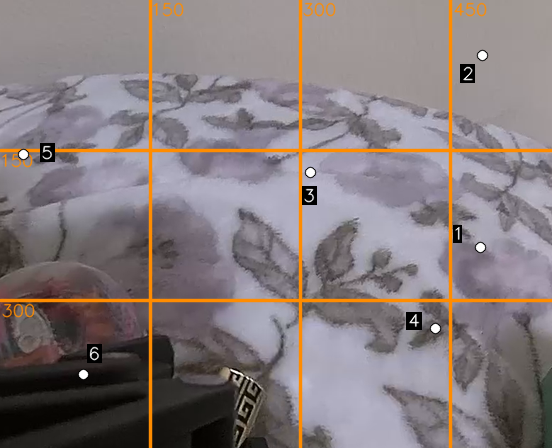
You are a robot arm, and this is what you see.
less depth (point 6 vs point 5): point 6
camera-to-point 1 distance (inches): 7.7
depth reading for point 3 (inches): 8.9
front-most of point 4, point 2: point 4
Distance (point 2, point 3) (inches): 7.2
